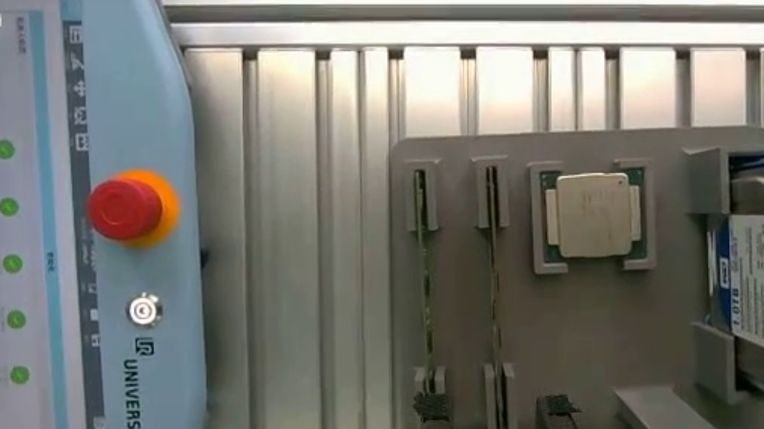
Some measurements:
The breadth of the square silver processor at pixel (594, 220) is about 48 mm.
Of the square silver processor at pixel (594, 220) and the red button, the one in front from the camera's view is the red button.
